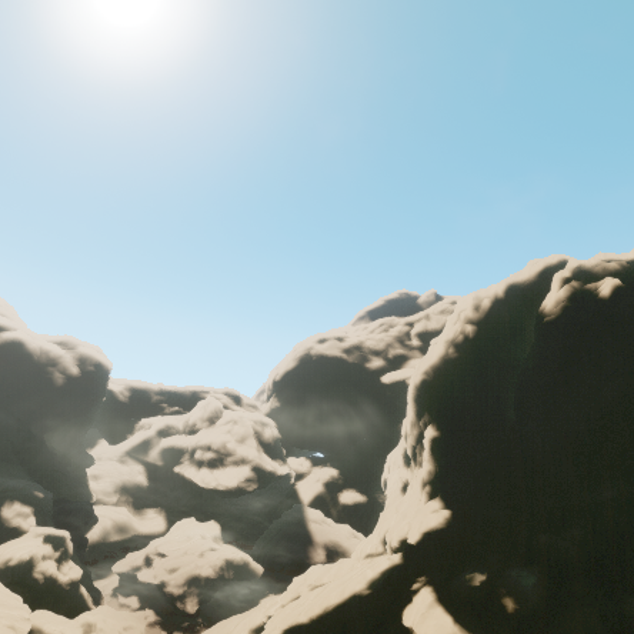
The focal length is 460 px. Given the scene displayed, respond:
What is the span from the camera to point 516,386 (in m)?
31.2

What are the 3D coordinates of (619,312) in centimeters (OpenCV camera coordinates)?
(1916, -28, 2964)

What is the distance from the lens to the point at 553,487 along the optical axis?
3271 centimetres

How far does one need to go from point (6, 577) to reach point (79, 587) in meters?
7.55

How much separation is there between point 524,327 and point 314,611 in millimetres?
24176

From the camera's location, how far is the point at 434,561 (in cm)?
3082

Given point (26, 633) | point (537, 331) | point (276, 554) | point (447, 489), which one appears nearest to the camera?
point (537, 331)

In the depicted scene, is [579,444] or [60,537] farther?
[60,537]

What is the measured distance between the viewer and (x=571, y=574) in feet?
97.5

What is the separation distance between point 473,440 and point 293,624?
56.8 feet

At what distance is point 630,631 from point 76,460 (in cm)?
7274

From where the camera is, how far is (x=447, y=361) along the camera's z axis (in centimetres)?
3569

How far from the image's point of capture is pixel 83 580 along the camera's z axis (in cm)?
5099

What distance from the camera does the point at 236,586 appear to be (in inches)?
2537

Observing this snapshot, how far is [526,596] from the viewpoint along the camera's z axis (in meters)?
27.1

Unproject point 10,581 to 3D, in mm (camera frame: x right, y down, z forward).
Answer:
(-30061, 26018, 43966)

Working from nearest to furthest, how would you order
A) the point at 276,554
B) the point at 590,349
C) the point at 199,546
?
1. the point at 590,349
2. the point at 199,546
3. the point at 276,554

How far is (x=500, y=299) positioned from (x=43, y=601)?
2123 inches

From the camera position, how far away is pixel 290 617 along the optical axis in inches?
1175

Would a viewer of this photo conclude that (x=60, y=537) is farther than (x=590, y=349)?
Yes

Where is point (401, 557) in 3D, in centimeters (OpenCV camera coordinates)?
(584, 1669, 3184)

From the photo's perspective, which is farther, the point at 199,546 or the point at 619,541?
the point at 199,546

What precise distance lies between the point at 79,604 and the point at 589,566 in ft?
162
